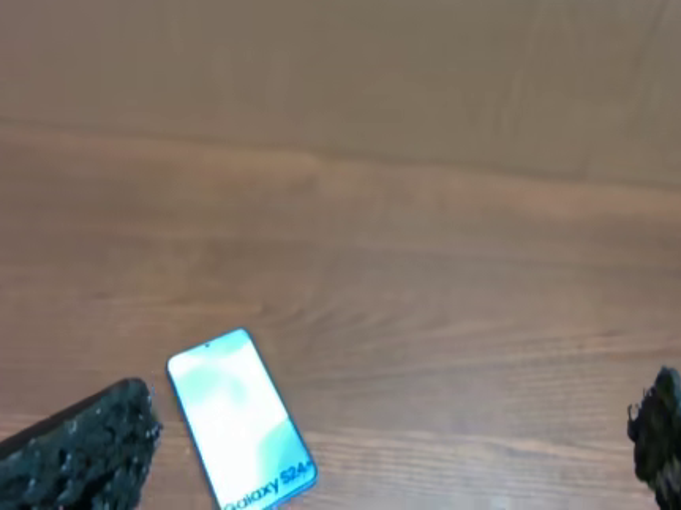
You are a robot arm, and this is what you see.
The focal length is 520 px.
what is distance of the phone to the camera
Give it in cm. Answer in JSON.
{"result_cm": 40.8}
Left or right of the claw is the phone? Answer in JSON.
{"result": "left"}
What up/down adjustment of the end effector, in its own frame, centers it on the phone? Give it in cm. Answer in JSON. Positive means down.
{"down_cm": 26.0}
